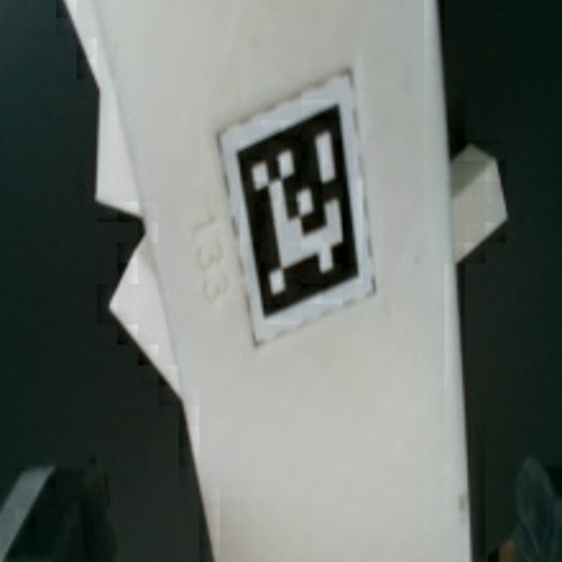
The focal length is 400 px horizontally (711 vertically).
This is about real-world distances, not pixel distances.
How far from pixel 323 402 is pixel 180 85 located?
1.75 inches

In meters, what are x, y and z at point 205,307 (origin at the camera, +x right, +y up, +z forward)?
(-0.015, -0.003, 0.078)

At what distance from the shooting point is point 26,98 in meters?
0.226

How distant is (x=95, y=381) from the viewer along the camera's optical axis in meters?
0.260

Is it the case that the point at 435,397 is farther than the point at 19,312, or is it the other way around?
the point at 19,312

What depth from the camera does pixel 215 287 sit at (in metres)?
0.077

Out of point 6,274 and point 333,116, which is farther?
point 6,274

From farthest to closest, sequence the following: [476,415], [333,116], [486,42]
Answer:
[476,415]
[486,42]
[333,116]

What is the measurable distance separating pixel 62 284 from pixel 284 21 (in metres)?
0.224

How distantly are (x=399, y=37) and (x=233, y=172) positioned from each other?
0.032 metres

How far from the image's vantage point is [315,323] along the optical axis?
3.15 inches

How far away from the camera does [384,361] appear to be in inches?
3.25

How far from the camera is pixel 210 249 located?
0.076m

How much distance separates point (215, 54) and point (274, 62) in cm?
1.0

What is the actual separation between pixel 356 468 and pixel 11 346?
0.808 ft

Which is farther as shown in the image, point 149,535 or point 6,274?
point 149,535

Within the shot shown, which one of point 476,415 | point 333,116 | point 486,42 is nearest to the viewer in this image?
point 333,116

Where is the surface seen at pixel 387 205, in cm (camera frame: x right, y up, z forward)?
(2.0, 0.8, 7.6)

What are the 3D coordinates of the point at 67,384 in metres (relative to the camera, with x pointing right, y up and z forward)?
(-0.136, -0.037, 0.260)

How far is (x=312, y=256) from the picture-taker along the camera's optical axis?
0.253 ft

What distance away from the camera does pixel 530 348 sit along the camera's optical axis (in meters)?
0.269

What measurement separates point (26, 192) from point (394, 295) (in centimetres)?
23.2

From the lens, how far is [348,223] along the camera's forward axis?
0.076 meters
